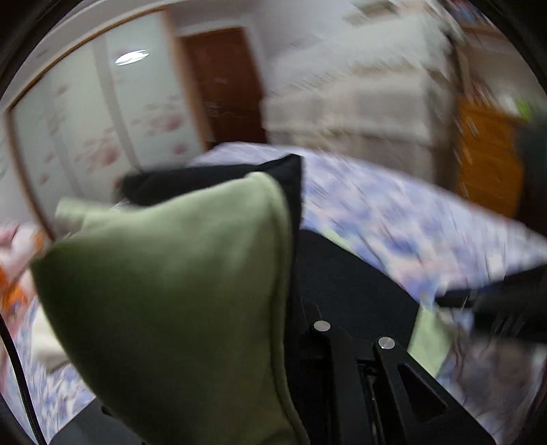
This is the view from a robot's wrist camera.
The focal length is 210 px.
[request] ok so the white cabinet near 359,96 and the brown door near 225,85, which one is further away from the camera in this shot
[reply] The brown door
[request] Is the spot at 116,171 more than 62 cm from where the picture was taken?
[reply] Yes
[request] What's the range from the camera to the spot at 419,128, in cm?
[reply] 63.6 cm
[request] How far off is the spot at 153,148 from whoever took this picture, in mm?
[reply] 1655 mm
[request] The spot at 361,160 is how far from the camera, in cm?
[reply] 100.1 cm
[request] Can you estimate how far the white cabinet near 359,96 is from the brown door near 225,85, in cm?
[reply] 205.0 cm
